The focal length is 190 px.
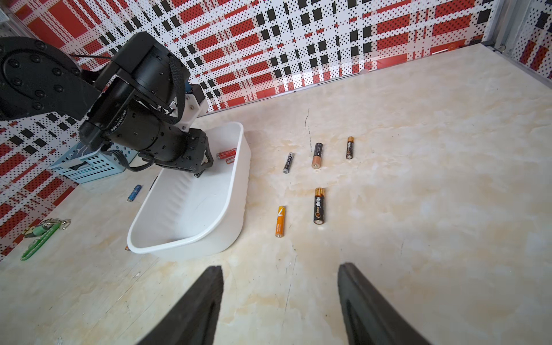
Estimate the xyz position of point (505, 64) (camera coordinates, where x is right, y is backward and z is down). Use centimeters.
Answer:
(41.0, -34.6, -17.7)

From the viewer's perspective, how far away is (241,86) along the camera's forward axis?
640 mm

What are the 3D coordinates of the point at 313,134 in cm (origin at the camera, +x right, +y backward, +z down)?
(7.3, -39.2, -6.8)

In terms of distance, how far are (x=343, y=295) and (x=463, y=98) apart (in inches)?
15.93

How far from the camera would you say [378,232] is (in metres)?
0.230

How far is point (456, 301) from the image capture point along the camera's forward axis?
0.561ft

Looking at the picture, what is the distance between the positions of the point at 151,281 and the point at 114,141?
194 millimetres

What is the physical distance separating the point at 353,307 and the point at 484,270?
192 mm

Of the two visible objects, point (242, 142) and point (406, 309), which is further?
point (242, 142)

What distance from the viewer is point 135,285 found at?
0.291 metres

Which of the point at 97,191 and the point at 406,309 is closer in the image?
the point at 406,309

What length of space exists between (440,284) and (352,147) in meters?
0.201

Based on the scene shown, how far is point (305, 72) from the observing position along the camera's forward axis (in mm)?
582

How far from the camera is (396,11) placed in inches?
17.65

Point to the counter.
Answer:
(418, 208)

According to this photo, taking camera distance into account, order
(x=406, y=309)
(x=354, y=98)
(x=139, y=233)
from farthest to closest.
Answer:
(x=354, y=98) > (x=139, y=233) > (x=406, y=309)

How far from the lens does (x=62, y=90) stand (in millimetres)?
192

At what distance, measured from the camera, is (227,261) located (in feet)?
0.877
